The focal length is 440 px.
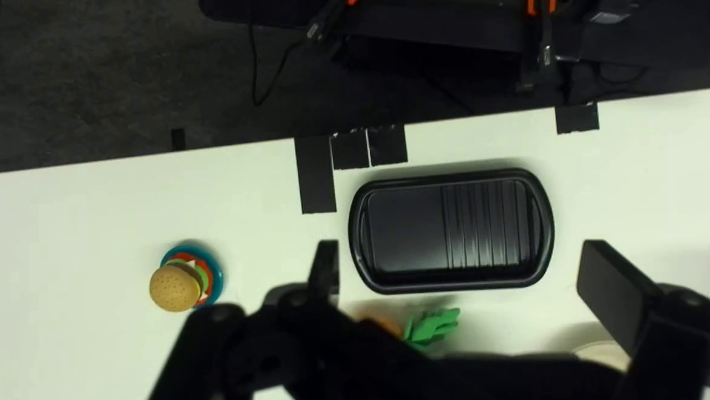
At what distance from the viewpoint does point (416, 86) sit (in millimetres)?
1347

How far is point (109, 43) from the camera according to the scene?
1.53 metres

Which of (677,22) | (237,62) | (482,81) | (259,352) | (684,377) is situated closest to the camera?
(684,377)

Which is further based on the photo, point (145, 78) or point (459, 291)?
point (145, 78)

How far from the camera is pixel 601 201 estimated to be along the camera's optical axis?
54.8cm

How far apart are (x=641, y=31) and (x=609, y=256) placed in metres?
0.48

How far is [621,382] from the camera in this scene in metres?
0.08

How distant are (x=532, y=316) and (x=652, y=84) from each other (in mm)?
878

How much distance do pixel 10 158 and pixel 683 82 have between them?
7.203 ft

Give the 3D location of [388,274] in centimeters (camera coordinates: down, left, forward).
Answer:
(10.1, -4.6, 59.8)

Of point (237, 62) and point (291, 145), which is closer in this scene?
point (291, 145)

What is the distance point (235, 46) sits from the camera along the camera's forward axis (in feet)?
4.75

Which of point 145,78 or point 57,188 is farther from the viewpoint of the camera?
point 145,78

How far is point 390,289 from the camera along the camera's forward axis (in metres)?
0.59

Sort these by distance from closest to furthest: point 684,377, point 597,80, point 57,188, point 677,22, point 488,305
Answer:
point 684,377
point 677,22
point 488,305
point 57,188
point 597,80

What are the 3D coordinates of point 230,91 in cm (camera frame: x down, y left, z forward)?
(-35.4, 40.7, 146.8)

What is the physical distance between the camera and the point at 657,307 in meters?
0.11

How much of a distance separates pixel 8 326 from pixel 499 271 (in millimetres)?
780

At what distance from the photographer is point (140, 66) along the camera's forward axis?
1523 millimetres

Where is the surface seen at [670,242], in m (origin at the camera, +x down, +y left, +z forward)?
(0.053, -0.393, 0.540)

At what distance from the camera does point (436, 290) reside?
0.58m

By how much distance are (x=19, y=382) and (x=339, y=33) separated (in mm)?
771

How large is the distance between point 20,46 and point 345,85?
1172 millimetres
